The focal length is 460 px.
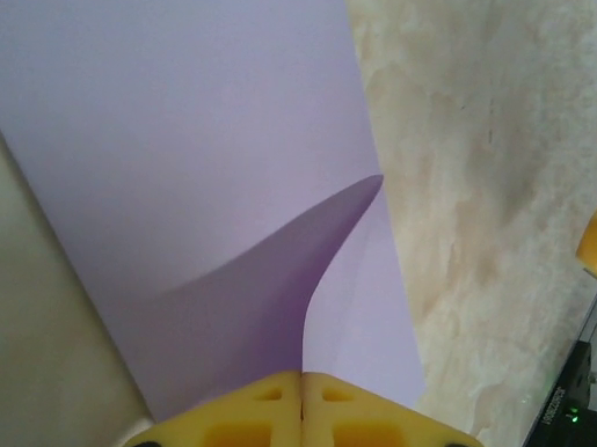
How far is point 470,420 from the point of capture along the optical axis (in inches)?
9.03

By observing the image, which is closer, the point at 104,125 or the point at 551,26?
the point at 104,125

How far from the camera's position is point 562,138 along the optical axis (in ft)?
1.025

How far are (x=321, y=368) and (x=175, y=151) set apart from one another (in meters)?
0.080

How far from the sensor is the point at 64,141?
0.079m

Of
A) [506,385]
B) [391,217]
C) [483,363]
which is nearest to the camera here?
[391,217]

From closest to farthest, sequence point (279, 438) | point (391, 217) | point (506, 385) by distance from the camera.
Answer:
point (279, 438), point (391, 217), point (506, 385)

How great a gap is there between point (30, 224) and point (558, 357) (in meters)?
0.390

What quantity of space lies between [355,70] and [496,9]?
0.388 feet

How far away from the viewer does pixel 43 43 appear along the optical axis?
0.075m

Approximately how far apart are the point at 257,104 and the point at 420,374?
131 mm

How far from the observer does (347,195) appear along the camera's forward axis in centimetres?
13.9

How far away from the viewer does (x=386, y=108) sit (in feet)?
0.494

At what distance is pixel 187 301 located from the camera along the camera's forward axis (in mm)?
100

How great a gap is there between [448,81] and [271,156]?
0.101 metres

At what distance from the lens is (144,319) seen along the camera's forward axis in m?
0.092

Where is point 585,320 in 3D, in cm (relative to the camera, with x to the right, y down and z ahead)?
(27.0, 9.1, 42.4)

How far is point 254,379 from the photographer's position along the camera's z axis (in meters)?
0.117

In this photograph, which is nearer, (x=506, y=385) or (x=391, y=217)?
(x=391, y=217)

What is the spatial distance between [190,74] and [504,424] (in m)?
0.276

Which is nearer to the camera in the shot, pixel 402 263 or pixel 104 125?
pixel 104 125

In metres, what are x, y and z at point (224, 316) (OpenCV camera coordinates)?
(-0.018, 0.022, 0.108)

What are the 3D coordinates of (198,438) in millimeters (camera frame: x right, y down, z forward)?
(-15, 32, 66)
